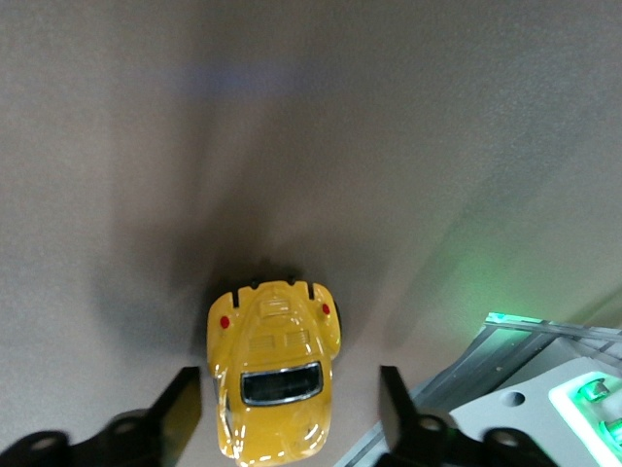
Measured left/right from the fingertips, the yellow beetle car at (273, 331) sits 0.2 cm to the left.
